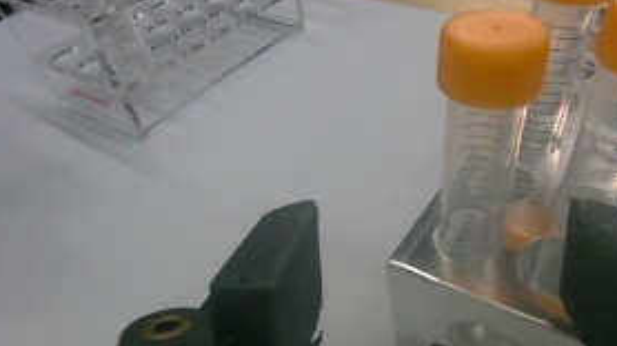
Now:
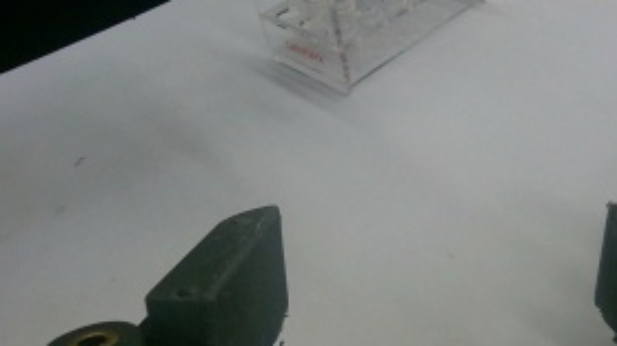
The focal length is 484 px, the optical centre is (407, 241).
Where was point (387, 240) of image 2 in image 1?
[165, 302]
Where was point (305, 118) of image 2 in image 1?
[90, 169]
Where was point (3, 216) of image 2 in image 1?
out of view
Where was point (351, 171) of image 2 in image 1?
[135, 226]
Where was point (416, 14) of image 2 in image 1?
[224, 47]
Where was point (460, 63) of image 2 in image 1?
[269, 96]
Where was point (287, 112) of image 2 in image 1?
[71, 163]
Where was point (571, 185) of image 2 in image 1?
[368, 218]
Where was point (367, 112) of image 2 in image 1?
[162, 157]
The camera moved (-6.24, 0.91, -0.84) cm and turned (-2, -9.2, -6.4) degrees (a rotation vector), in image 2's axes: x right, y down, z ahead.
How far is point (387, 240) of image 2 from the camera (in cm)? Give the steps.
Match in image 1: (165, 302)
Lens distortion: small
With the camera's turn undone = (165, 302) rotated by (2, 9.2, 6.4) degrees = (252, 260)
Disparity in x = 252 − 387 = -135 px
Pixels from centre = 252 − 407 = -155 px
Depth = (focal length × move right − pixels from centre × move ahead) ÷ disparity = (484 × (-6.24) − (-155) × (-0.84)) ÷ (-135) = (-3020.16 − 130.2) ÷ (-135) = -3150.36 ÷ (-135) = 23.3 cm
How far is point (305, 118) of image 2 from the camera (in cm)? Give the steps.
Match in image 1: (90, 169)
Lens distortion: small
With the camera's turn undone = (90, 169) rotated by (2, 9.2, 6.4) degrees = (199, 130)
Disparity in x = 199 − 305 = -106 px
Pixels from centre = 199 − 407 = -208 px
Depth = (focal length × move right − pixels from centre × move ahead) ÷ disparity = (484 × (-6.24) − (-208) × (-0.84)) ÷ (-106) = (-3020.16 − 174.72) ÷ (-106) = -3194.88 ÷ (-106) = 30.1 cm
